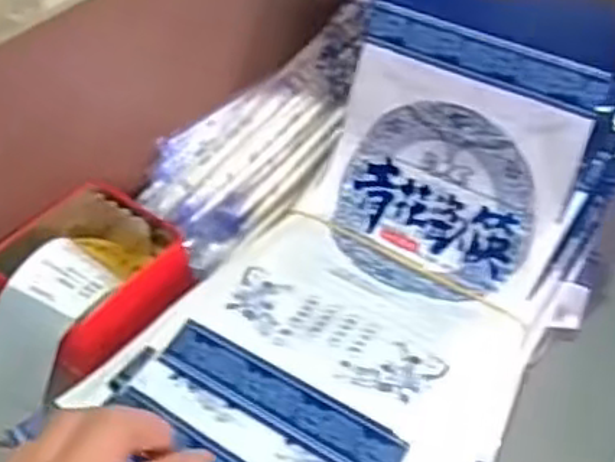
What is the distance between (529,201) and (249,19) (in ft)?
0.810

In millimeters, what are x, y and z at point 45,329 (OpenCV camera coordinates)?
(-150, 56, 520)

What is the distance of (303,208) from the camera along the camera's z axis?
579 millimetres

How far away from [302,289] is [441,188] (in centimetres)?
10.7

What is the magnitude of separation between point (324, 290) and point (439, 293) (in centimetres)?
6.7

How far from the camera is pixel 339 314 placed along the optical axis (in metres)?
0.503

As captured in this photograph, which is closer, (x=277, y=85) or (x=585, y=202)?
(x=585, y=202)

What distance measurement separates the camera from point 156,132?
24.39 inches

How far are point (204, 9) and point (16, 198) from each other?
172 millimetres

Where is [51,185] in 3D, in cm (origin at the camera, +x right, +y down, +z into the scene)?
(-16.3, -2.9, 57.7)

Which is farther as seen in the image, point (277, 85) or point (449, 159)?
point (277, 85)

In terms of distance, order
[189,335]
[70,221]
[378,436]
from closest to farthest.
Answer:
[378,436] < [189,335] < [70,221]

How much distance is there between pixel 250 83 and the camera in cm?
66.9

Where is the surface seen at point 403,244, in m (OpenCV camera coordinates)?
(0.059, 0.008, 0.551)

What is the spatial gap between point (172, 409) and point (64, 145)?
0.617 ft

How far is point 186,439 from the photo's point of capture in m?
0.467

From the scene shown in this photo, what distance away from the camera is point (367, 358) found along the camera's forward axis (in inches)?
18.91

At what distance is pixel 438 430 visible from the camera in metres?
0.459

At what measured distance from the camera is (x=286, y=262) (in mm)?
535

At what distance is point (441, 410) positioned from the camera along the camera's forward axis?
18.17 inches

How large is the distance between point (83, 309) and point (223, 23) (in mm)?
221

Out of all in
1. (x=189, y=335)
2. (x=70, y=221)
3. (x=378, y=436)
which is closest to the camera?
(x=378, y=436)

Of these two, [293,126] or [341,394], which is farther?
[293,126]
